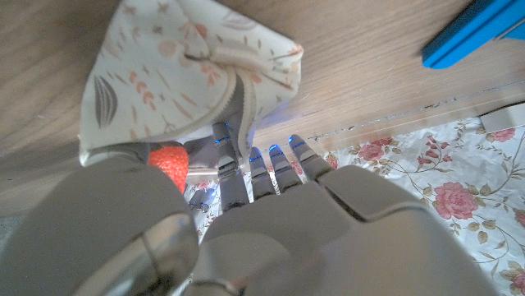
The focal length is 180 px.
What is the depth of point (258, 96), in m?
0.094
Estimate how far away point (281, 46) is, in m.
0.086
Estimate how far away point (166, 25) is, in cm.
6.7
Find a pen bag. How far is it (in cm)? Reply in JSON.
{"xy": [189, 67], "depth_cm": 7.3}
